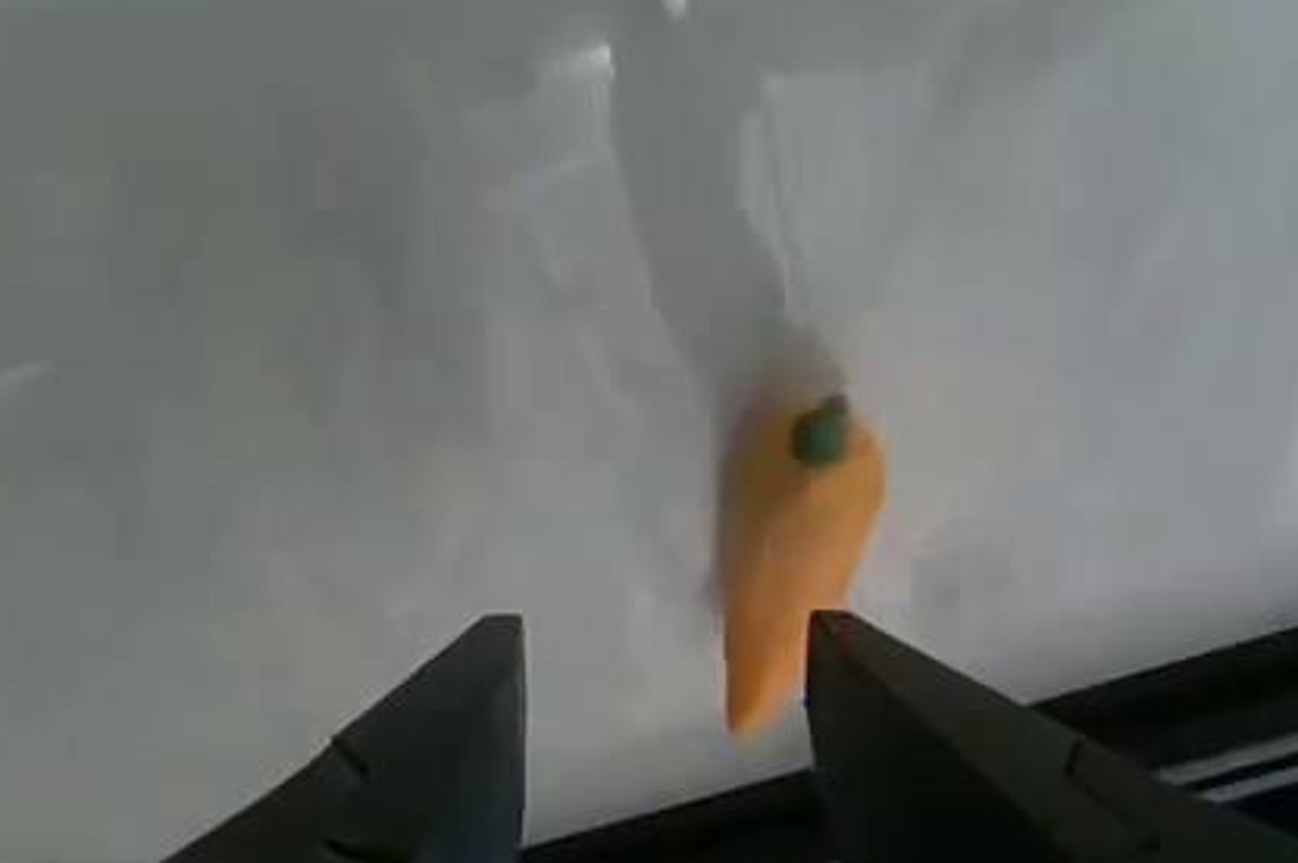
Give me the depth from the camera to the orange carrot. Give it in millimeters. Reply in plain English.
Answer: Roughly 139 millimeters.
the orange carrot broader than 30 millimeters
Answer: no
